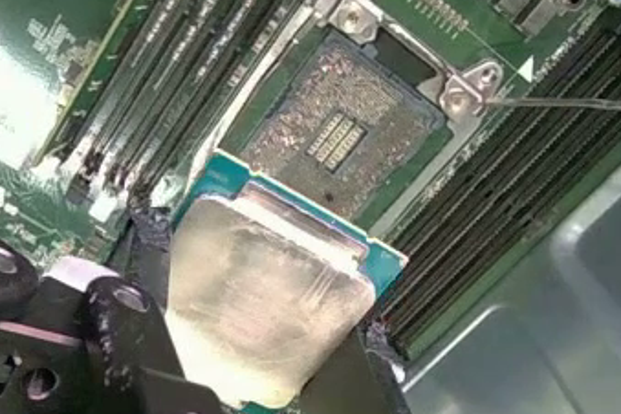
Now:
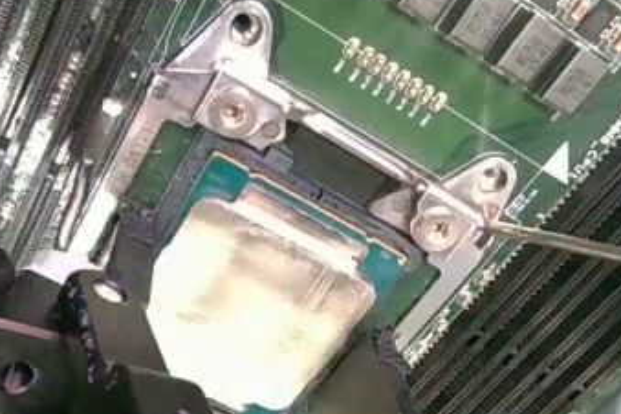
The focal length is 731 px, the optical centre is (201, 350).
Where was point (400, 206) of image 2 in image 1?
[435, 86]
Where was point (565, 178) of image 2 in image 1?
[530, 79]
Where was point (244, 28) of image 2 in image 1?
out of view
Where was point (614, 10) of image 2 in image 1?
out of view
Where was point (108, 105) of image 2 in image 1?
[277, 9]
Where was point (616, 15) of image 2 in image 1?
out of view
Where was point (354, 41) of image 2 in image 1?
out of view
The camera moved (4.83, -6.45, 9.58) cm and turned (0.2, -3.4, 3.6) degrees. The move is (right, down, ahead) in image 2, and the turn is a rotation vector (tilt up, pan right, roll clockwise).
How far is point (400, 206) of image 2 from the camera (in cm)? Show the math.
Same point in image 1: (435, 86)
Lens distortion: small
With the camera's turn undone = (435, 86) rotated by (-0.2, 3.4, -3.6) degrees = (466, 68)
Shift in y = 68 - 206 = -138 px
Pixels from centre = 68 - 350 = -282 px
Depth = (focal length · move down - pixels from centre · move ahead) / shift = (731 · (-6.45) - (-282) · 9.58) / (-138) = (-4714.95 - (-2701.56)) / (-138) = -2013.39 / (-138) = 14.6 cm
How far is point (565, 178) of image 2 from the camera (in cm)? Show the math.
Same point in image 1: (530, 79)
Lens distortion: small
With the camera's turn undone = (530, 79) rotated by (-0.2, 3.4, -3.6) degrees = (565, 52)
Shift in y = 52 - 178 = -126 px
Pixels from centre = 52 - 350 = -298 px
Depth = (focal length · move down - pixels from centre · move ahead) / shift = (731 · (-6.45) - (-298) · 9.58) / (-126) = (-4714.95 - (-2854.84)) / (-126) = -1860.11 / (-126) = 14.8 cm
